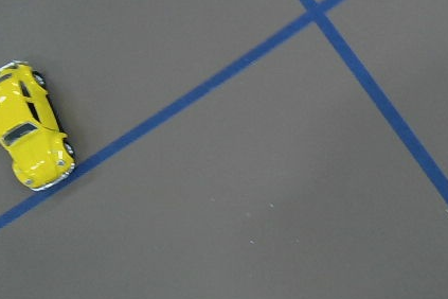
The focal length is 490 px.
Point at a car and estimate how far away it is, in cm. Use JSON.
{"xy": [23, 121], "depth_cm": 39.0}
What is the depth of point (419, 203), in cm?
35.1
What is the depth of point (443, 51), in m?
0.367
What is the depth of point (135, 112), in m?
0.416
